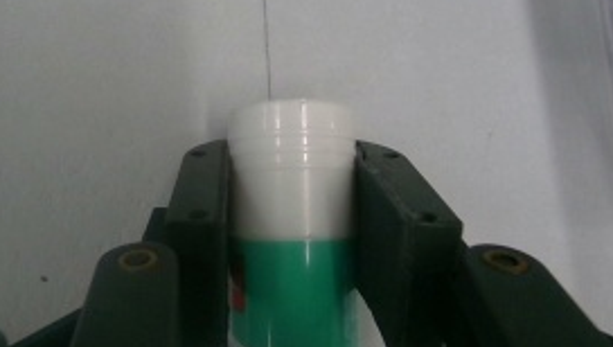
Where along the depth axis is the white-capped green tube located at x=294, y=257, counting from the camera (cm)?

8.1 cm

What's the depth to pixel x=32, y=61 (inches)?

4.0 in

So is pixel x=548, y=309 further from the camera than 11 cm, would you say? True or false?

false

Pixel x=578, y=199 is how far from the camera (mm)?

127 mm

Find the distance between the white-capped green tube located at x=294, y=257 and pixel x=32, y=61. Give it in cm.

7.4 cm

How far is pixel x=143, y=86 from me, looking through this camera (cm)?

10.7 cm

